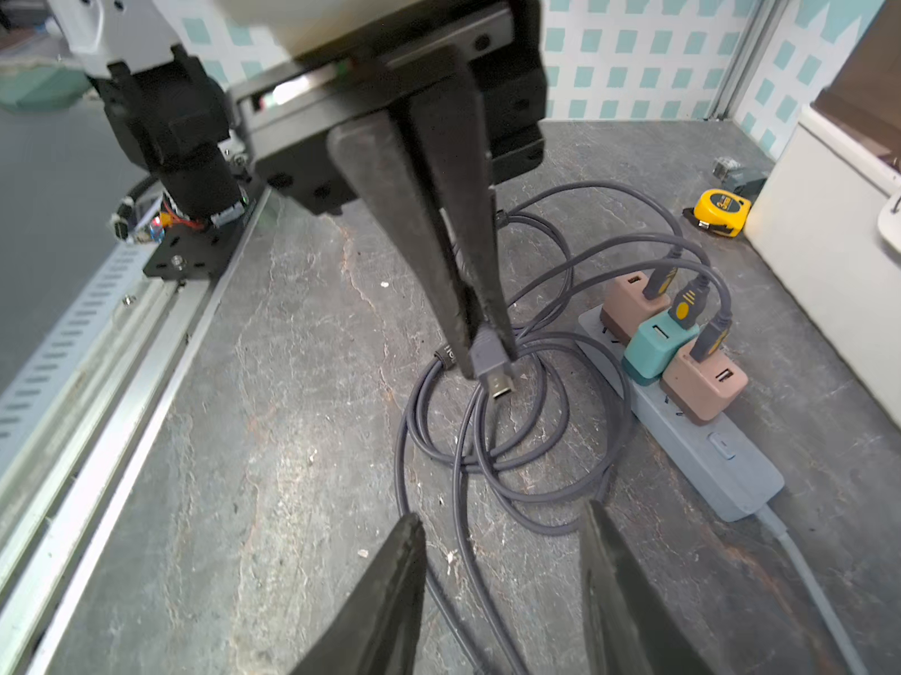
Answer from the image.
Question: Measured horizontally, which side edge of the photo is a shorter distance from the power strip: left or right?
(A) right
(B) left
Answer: A

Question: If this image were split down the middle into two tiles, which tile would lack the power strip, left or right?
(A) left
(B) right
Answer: A

